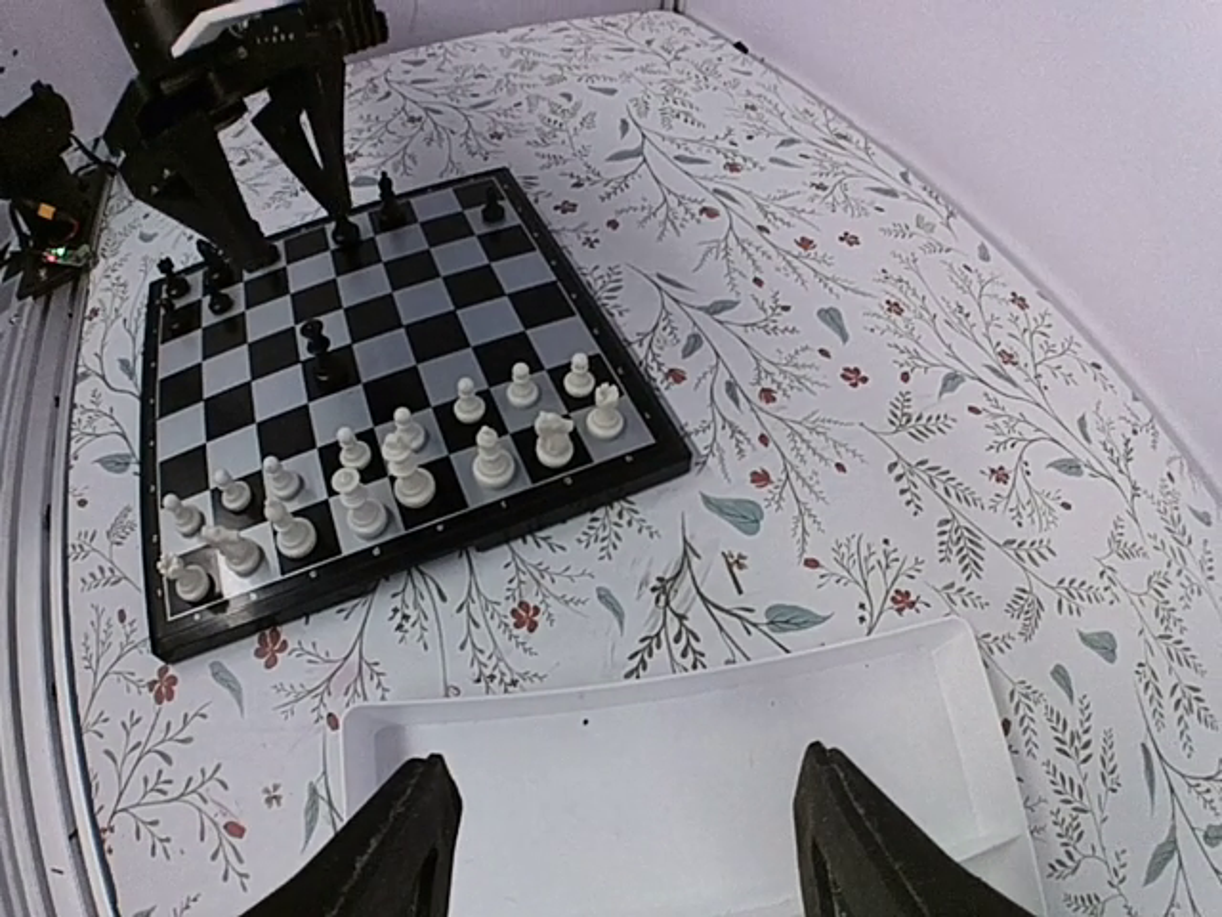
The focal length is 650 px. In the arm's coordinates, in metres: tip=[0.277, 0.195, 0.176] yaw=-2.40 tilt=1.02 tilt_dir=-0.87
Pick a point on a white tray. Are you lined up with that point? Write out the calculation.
White tray: at (634, 797)
Spot straight below the gripper: (598, 815)
Error right in the picture ≈ 0.015 m
Error up in the picture ≈ 0.007 m
Picture right, in the arm's axes = (cos(yaw), sin(yaw)) = (cos(-2.40), sin(-2.40)) = (-0.737, -0.675)
Picture up, in the arm's axes = (-sin(yaw), cos(yaw)) = (0.675, -0.737)
Move = error right × picture right + error up × picture up = 0.015 × (-0.737, -0.675) + 0.007 × (0.675, -0.737) = (-0.006, -0.015) m
New position = tip + move = (0.277, 0.195) + (-0.006, -0.015) = (0.271, 0.180) m
Distance to move = √((-0.006)² + (-0.015)²) = 0.016 m
Lined up (within 0.02 m)? 0.016 < 0.02, so yes
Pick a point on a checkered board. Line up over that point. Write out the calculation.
Checkered board: at (447, 297)
Spot straight below the gripper: (598, 815)
Error right in the picture ≈ -0.089 m
Error up in the picture ≈ 0.273 m
Picture right, in the arm's axes = (cos(yaw), sin(yaw)) = (cos(-2.40), sin(-2.40)) = (-0.737, -0.675)
Picture up, in the arm's axes = (-sin(yaw), cos(yaw)) = (0.675, -0.737)
Move = error right × picture right + error up × picture up = -0.089 × (-0.737, -0.675) + 0.273 × (0.675, -0.737) = (0.250, -0.141) m
New position = tip + move = (0.277, 0.195) + (0.250, -0.141) = (0.527, 0.054) m
Distance to move = √(0.250² + (-0.141)²) = 0.287 m
Already lined up (within 0.02 m)? 0.287 ≥ 0.02, so no
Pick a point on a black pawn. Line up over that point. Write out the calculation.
Black pawn: at (493, 211)
Spot straight below the gripper: (598, 815)
Error right in the picture ≈ -0.071 m
Error up in the picture ≈ 0.355 m
Picture right, in the arm's axes = (cos(yaw), sin(yaw)) = (cos(-2.40), sin(-2.40)) = (-0.737, -0.675)
Picture up, in the arm's axes = (-sin(yaw), cos(yaw)) = (0.675, -0.737)
Move = error right × picture right + error up × picture up = -0.071 × (-0.737, -0.675) + 0.355 × (0.675, -0.737) = (0.292, -0.214) m
New position = tip + move = (0.277, 0.195) + (0.292, -0.214) = (0.569, -0.019) m
Distance to move = √(0.292² + (-0.214)²) = 0.362 m
Already lined up (within 0.02 m)? 0.362 ≥ 0.02, so no
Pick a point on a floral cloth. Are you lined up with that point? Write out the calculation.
Floral cloth: at (919, 449)
Spot straight below the gripper: (598, 815)
Error right in the picture ≈ 0.184 m
Error up in the picture ≈ 0.181 m
Picture right, in the arm's axes = (cos(yaw), sin(yaw)) = (cos(-2.40), sin(-2.40)) = (-0.737, -0.675)
Picture up, in the arm's axes = (-sin(yaw), cos(yaw)) = (0.675, -0.737)
Move = error right × picture right + error up × picture up = 0.184 × (-0.737, -0.675) + 0.181 × (0.675, -0.737) = (-0.013, -0.258) m
New position = tip + move = (0.277, 0.195) + (-0.013, -0.258) = (0.264, -0.063) m
Distance to move = √((-0.013)² + (-0.258)²) = 0.258 m
Lined up (within 0.02 m)? 0.258 ≥ 0.02, so no
